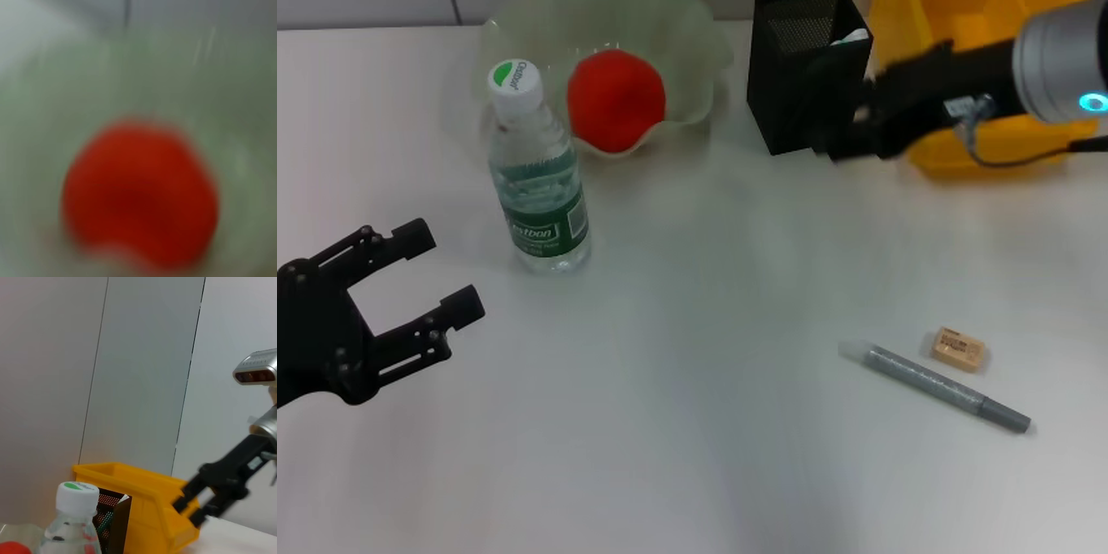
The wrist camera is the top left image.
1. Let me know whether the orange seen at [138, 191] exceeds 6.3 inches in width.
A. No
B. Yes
A
